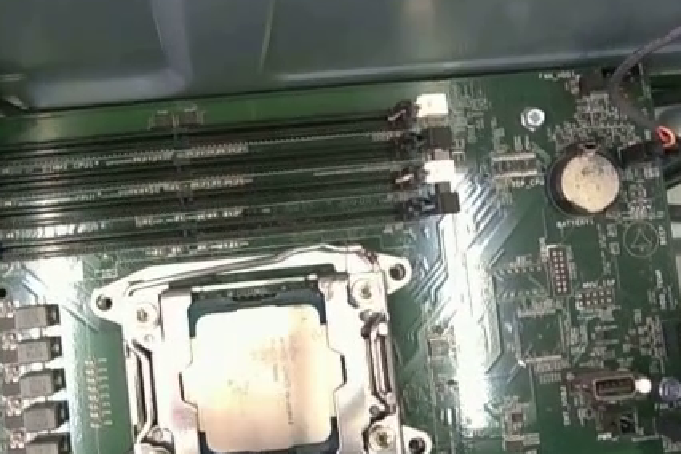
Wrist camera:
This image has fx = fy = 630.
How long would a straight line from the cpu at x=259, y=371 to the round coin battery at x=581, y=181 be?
12.3 centimetres
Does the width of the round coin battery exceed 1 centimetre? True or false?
True
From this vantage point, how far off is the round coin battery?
20.8 centimetres
